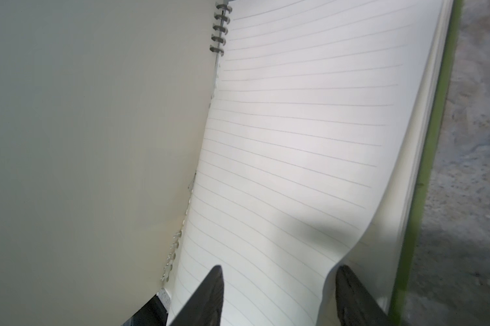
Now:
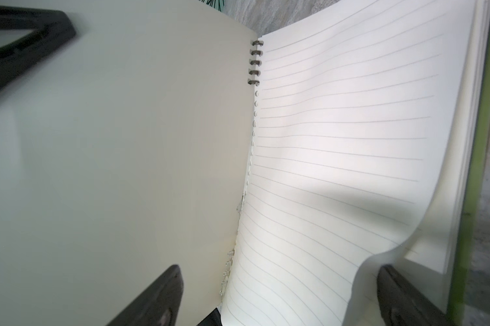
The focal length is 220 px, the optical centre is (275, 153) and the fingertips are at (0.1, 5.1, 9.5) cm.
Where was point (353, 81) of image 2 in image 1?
[322, 62]
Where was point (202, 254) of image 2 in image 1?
[147, 234]
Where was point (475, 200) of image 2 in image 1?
[428, 172]
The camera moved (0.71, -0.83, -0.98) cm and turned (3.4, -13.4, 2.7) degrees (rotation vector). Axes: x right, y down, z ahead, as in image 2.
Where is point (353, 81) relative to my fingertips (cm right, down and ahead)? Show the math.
In image 1: (322, 62)
Lens distortion: small, but non-square pixels can throw off triangulation
Depth by eye ≈ 13.8 cm
Right of the camera ≈ 4.9 cm
Down from the camera ≈ -4.3 cm
Offset = (right, down, depth) - fingertips = (4.9, -4.3, 13.8) - (0.1, 5.1, 9.5) = (4.8, -9.4, 4.3) cm
Between the fingers? no
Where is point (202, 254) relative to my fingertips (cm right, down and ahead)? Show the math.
In image 1: (147, 234)
Lens distortion: small
Without the rotation = (147, 234) rotated by (-3.4, 13.4, -2.7) degrees = (210, 245)
Disparity in y = 245 - 254 = -9 px, too small to triangulate
Depth by eye ≈ 20.0 cm
Right of the camera ≈ -6.7 cm
Down from the camera ≈ 8.5 cm
Offset = (right, down, depth) - fingertips = (-6.7, 8.5, 20.0) - (0.1, 5.1, 9.5) = (-6.8, 3.4, 10.5) cm
Between the fingers? no
